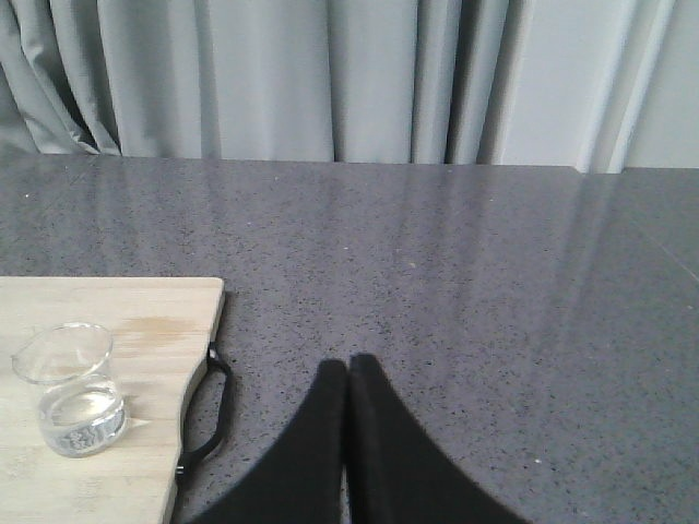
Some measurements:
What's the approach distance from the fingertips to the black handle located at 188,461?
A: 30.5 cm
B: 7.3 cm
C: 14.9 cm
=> C: 14.9 cm
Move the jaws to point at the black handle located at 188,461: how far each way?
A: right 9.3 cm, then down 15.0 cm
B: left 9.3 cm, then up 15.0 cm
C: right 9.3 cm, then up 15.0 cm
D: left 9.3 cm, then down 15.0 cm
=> D: left 9.3 cm, then down 15.0 cm
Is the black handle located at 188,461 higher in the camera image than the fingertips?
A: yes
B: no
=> B: no
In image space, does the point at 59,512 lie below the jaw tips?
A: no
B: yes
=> B: yes
